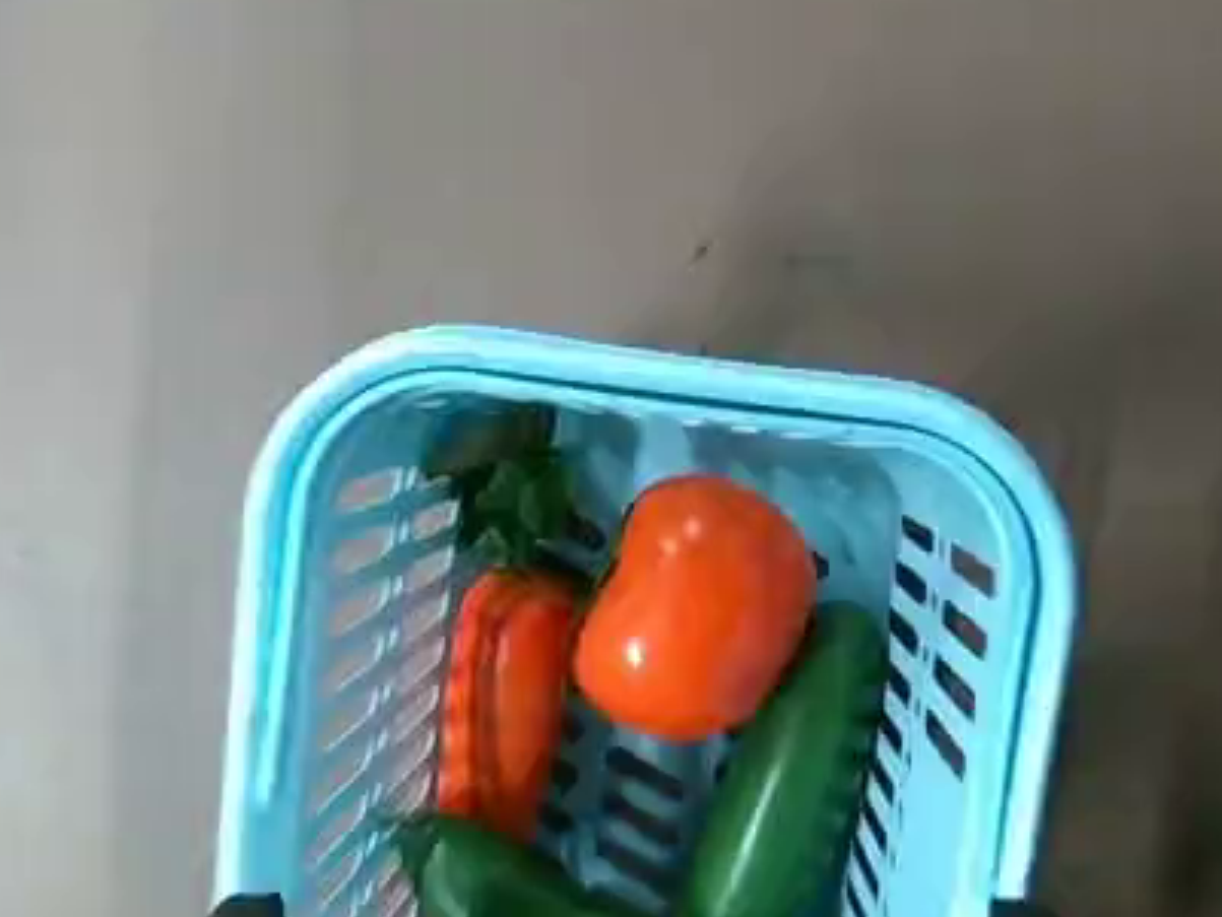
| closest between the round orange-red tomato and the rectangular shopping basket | the rectangular shopping basket |
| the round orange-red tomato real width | 7 cm |
